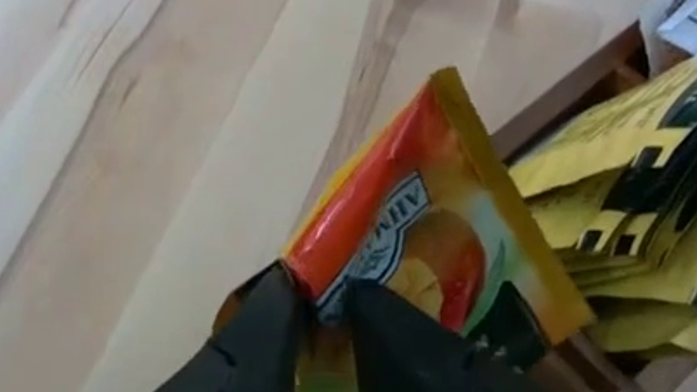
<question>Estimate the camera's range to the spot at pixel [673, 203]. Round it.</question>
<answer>0.13 m</answer>
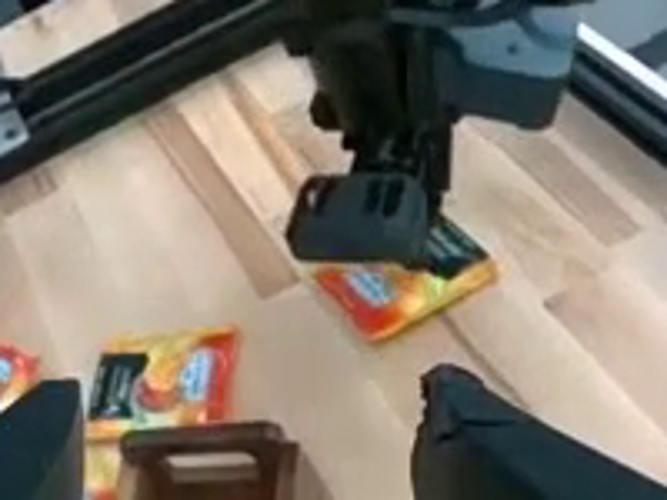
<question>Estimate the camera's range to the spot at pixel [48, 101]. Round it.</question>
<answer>0.73 m</answer>
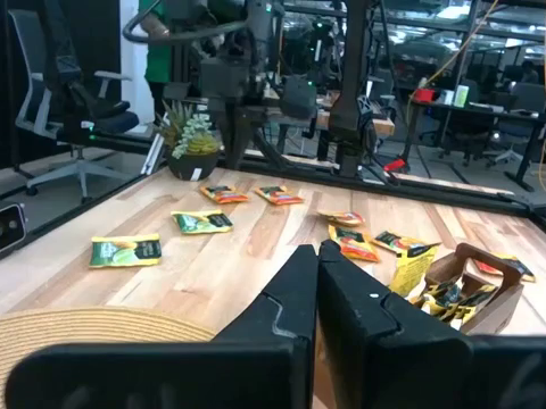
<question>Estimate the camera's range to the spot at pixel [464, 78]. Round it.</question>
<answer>3.80 m</answer>
